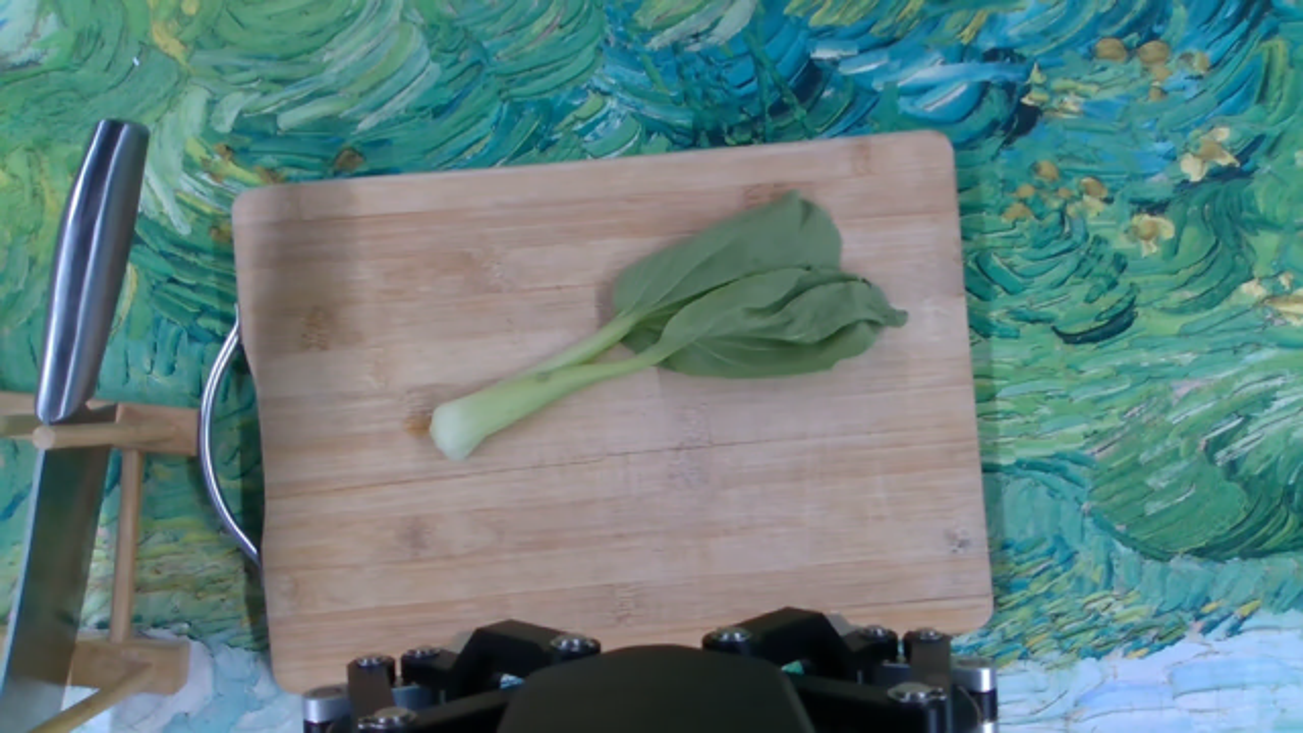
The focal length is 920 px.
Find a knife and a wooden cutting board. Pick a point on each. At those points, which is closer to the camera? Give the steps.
Knife: pixel (96, 227), depth: about 34.6 cm
Wooden cutting board: pixel (689, 501), depth: about 42.6 cm
Depths: 34.6 < 42.6
Closer: knife
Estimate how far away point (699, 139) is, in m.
0.440
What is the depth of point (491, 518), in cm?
42.3
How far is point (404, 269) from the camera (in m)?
0.423
